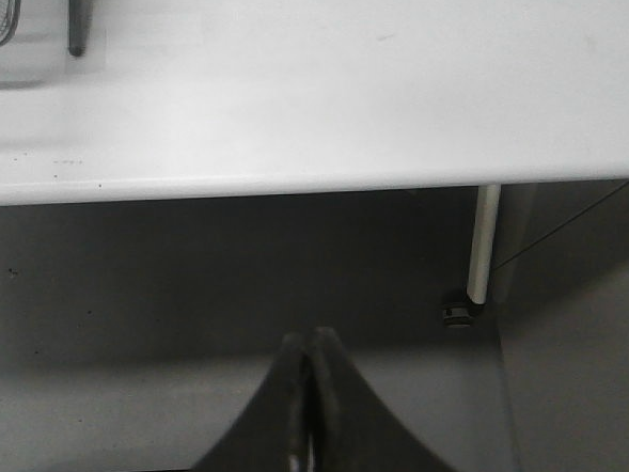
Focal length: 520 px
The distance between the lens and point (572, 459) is 73.9 centimetres.
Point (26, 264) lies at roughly 111.0 centimetres from the camera.
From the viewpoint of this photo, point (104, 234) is 112.5 centimetres away.
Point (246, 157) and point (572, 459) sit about 64.9 centimetres from each other.
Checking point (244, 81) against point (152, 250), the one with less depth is point (244, 81).
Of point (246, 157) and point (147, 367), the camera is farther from point (147, 367).
